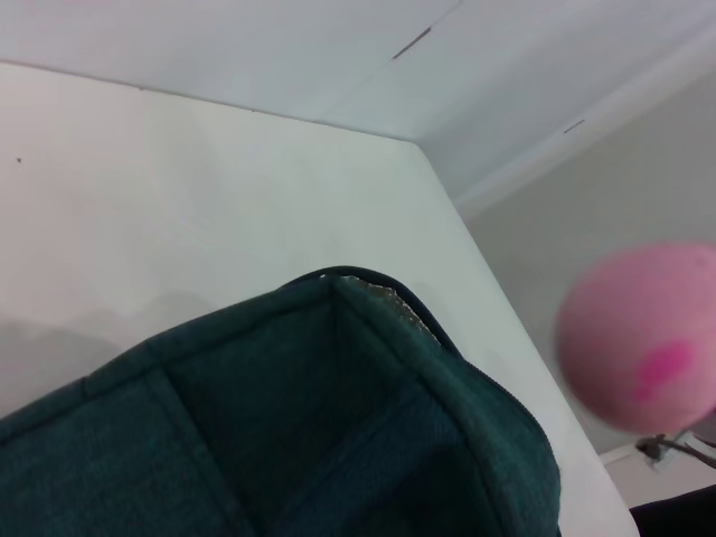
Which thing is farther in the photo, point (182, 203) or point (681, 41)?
point (681, 41)

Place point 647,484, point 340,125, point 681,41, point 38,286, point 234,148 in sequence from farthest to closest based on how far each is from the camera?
point 647,484 > point 681,41 > point 340,125 > point 234,148 > point 38,286

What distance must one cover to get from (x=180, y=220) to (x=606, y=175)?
1.003m

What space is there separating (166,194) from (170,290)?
0.249 ft

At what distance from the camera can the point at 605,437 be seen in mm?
1247

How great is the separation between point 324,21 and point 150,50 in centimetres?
13.0

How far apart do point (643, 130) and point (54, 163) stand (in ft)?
3.576

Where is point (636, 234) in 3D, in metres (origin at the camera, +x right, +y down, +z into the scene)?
(0.524, -0.068, 1.261)

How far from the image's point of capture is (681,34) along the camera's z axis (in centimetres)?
90.6

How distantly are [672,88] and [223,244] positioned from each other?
38.17 inches

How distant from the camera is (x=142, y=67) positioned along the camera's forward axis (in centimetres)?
45.7

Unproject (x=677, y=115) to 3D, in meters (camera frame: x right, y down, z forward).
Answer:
(0.564, -0.269, 1.189)

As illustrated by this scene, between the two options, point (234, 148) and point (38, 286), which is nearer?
point (38, 286)

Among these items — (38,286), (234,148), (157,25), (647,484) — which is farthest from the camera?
(647,484)

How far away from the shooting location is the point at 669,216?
1.236 meters

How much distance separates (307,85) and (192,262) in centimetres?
23.1

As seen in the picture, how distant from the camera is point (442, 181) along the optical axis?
3.603 feet

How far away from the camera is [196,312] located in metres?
0.408

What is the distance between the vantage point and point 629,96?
108.1cm

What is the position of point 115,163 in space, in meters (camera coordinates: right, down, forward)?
(-0.144, -0.066, 0.420)

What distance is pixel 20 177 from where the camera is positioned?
0.356 meters

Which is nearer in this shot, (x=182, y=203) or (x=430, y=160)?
(x=182, y=203)

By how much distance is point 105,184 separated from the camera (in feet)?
1.324
